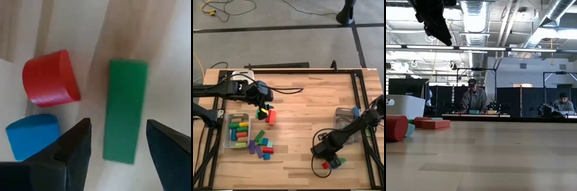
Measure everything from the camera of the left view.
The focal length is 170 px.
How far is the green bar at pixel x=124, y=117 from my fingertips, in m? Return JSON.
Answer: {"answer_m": 0.01}
